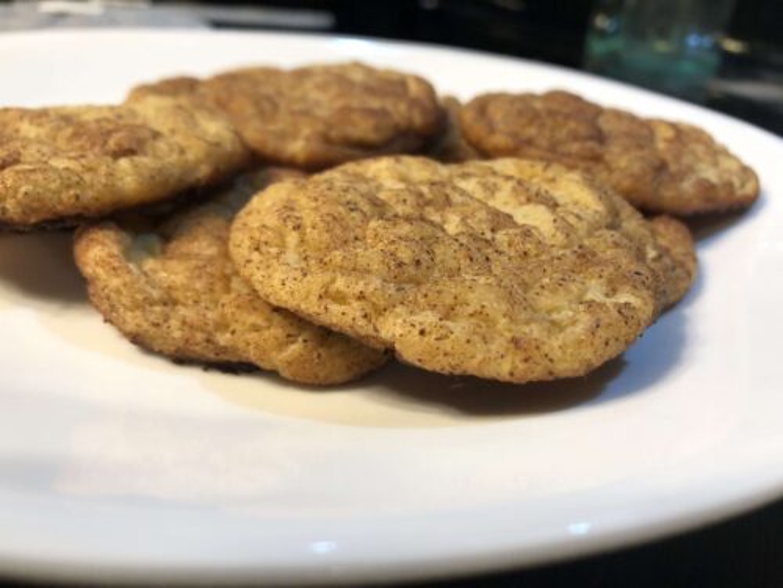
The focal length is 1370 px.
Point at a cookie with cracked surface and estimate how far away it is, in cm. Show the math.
Position in the image: (461, 264)
Opposite edges: (232, 235), (667, 289)
Apparent span = √((667 − 232)² + (289 − 235)²) = 438 px
Actual span ≈ 7.2 cm
Depth = focal length × actual span ÷ apparent span = 1370 × 7.2 ÷ 438 = 22.5 cm
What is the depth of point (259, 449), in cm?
20.4
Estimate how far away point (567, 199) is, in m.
0.247
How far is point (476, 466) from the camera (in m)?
0.199
